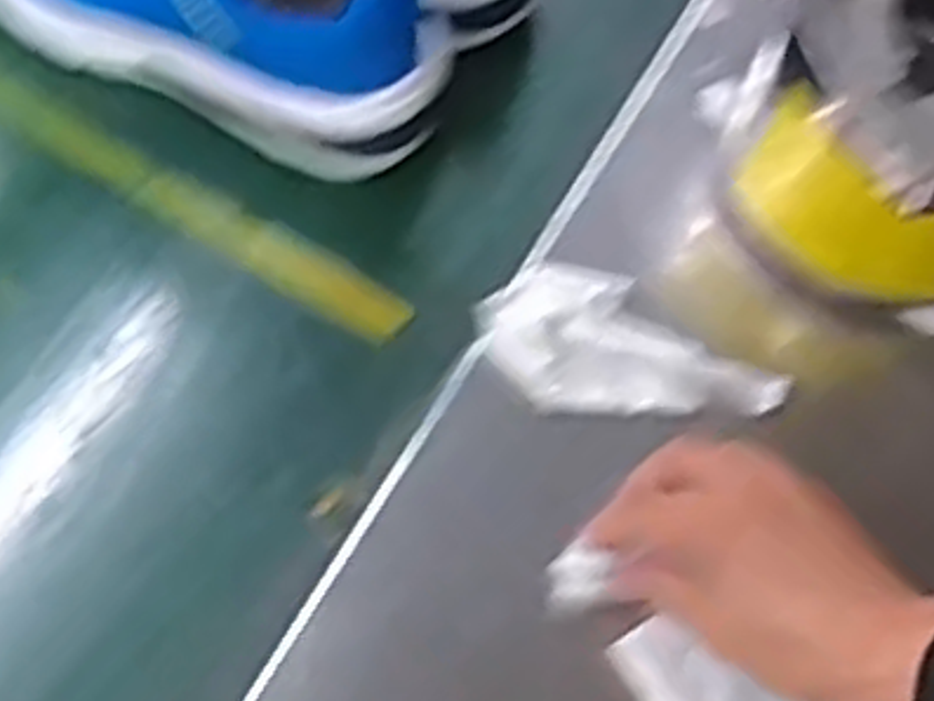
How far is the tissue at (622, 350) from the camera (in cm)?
57.1
